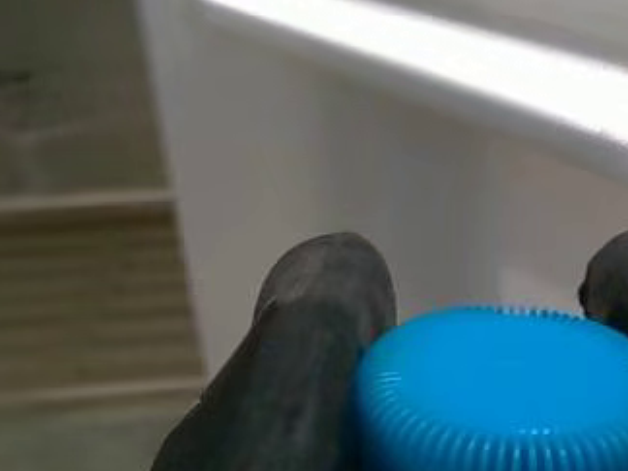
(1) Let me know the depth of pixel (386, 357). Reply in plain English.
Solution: From the viewpoint of this photo, pixel (386, 357) is 7.2 cm away.
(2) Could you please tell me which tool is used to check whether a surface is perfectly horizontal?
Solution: A spirit level
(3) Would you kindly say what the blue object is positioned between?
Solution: Two dark gripper fingers
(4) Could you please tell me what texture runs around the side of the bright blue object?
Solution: Fine vertical ridges
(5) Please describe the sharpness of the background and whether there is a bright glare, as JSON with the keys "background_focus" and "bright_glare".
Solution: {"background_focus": "blurry", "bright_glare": true}
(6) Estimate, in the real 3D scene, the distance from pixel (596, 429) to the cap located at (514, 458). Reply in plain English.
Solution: In the real scene, pixel (596, 429) and the cap located at (514, 458) are separated by 0.7 cm, point to point.
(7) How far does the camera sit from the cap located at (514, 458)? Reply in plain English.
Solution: The depth of the cap located at (514, 458) is 5.9 cm.
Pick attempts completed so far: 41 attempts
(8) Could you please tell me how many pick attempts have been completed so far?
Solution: So far, 41 pick attempts have been completed.
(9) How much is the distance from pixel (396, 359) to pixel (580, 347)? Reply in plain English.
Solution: The Euclidean distance from pixel (396, 359) to pixel (580, 347) measures 1.7 cm.
